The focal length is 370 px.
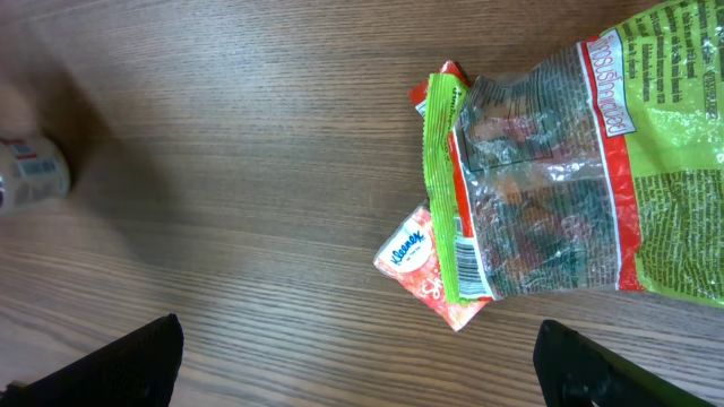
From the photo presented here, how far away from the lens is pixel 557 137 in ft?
0.560

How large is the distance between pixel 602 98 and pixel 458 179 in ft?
0.247

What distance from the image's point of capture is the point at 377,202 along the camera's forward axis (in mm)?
266

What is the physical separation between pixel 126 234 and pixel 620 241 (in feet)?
1.311

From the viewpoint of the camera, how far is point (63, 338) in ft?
1.457

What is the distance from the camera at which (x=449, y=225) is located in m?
0.221

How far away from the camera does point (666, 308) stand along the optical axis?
0.739 feet

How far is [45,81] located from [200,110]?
0.572ft

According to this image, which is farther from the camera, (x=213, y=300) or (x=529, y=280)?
(x=213, y=300)

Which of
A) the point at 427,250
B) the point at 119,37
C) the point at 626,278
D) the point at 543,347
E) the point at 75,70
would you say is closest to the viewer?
the point at 543,347

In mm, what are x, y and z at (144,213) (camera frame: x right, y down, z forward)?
(-201, 10, 343)

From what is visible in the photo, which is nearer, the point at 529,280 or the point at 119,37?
the point at 529,280

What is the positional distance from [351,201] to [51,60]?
1.001 ft

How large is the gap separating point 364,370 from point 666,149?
0.857 feet

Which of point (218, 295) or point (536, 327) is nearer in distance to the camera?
point (536, 327)

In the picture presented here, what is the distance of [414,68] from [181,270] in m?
0.278

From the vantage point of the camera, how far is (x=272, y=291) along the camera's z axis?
0.320 m

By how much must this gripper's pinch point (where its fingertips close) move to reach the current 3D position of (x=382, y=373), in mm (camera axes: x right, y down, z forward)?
(21, 109, 213)

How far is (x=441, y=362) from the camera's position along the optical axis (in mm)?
287

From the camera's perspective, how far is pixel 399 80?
0.238 metres

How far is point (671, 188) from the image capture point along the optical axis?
16.0 centimetres

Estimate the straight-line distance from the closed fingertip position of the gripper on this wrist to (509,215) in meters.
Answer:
0.131

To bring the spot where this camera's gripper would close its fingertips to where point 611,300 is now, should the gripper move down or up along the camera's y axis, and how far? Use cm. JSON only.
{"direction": "down", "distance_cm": 2.8}

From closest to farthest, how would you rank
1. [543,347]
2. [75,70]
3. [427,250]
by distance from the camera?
[543,347] → [427,250] → [75,70]

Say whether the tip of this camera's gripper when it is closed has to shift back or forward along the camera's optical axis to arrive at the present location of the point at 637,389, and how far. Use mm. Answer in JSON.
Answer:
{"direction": "back", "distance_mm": 34}

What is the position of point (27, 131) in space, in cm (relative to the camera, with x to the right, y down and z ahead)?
(-33.0, -7.1, 36.3)

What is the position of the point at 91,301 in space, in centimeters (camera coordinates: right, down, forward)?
(-29.9, 11.1, 40.6)
